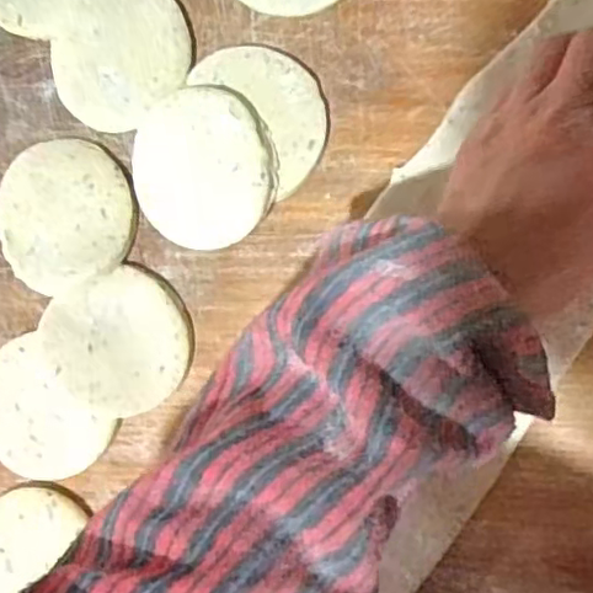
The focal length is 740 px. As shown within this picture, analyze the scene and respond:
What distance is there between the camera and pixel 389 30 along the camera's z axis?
36.8 centimetres

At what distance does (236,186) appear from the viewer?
0.365 metres

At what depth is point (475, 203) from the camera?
296mm

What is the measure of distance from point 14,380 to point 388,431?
0.755ft

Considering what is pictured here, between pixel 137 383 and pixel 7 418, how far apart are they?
0.246 ft

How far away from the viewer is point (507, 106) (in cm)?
30.5

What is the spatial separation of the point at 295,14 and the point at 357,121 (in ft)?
0.204

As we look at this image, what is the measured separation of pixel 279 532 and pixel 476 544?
165 millimetres

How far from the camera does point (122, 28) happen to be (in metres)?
0.368

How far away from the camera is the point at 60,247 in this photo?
380mm

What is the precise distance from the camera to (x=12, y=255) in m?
0.383

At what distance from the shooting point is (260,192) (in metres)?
0.364

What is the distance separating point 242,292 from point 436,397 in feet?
0.483

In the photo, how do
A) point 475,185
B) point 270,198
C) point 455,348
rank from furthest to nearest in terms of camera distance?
point 270,198 → point 475,185 → point 455,348

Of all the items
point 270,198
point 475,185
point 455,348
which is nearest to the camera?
point 455,348

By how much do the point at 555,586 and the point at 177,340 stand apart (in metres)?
0.220

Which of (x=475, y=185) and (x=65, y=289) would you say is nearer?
(x=475, y=185)

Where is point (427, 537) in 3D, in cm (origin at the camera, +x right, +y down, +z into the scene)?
(6.3, 11.6, 37.0)

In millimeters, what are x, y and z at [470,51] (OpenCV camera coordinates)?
(86, -122, 364)

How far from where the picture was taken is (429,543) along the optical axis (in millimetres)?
370

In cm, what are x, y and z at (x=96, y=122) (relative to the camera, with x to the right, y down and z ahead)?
(-10.5, -9.2, 38.2)

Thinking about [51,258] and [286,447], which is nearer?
[286,447]

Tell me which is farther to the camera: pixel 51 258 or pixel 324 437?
pixel 51 258
